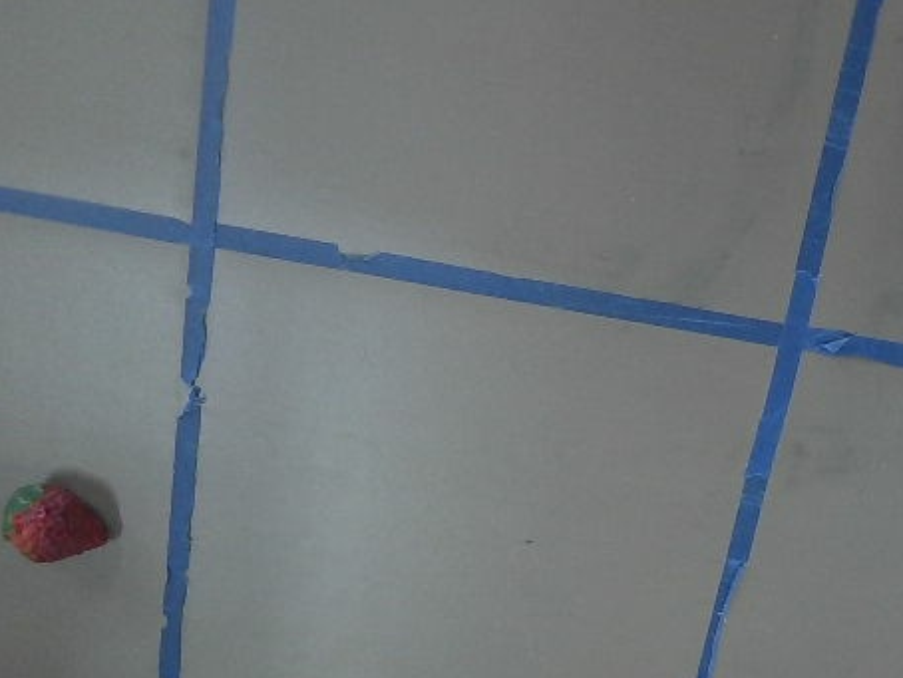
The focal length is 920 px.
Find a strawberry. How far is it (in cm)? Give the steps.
Location: (50, 525)
Opposite edges: (55, 486), (55, 559)
Size in the image = 559 - 486 = 73 px
Actual size ≈ 3.0 cm
Distance = focal length * actual size / size in the image = 920 * 3.0 / 73 = 37.8 cm
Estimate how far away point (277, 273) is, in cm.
37.3
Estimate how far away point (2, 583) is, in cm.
40.9
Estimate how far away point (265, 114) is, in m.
0.357
